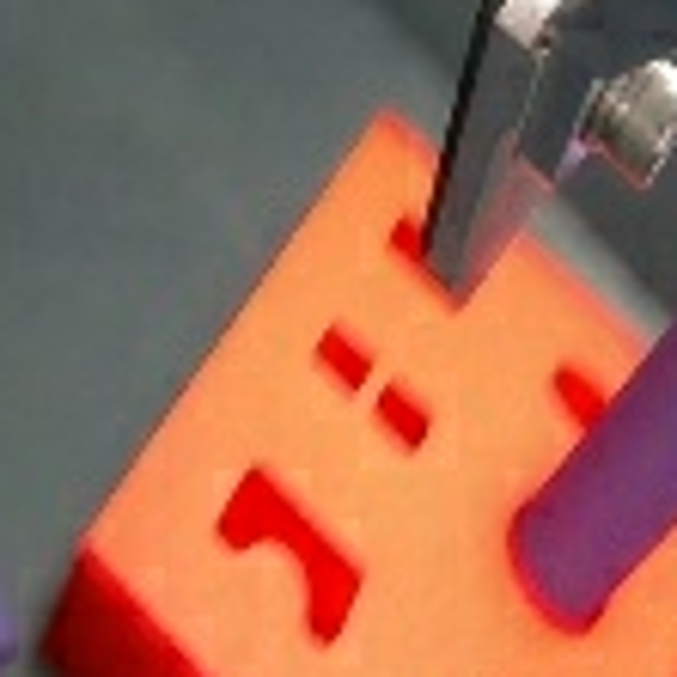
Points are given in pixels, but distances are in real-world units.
d(the spot at pixel x=131, y=76, the spot at pixel x=490, y=381) - 20 cm.
the spot at pixel x=527, y=253 distance to camera - 43 cm.
the spot at pixel x=588, y=362 ↔ the spot at pixel x=490, y=545 distance - 10 cm.
farther item, the spot at pixel x=387, y=125 vs the spot at pixel x=57, y=527 - The spot at pixel x=387, y=125.
the spot at pixel x=588, y=362 camera depth - 41 cm.
farther object (the spot at pixel x=131, y=76 | the spot at pixel x=490, y=545) - The spot at pixel x=131, y=76.
spatial distance the spot at pixel x=527, y=253 to the spot at pixel x=57, y=527 - 22 cm.
measured depth of the spot at pixel x=490, y=381 - 37 cm.
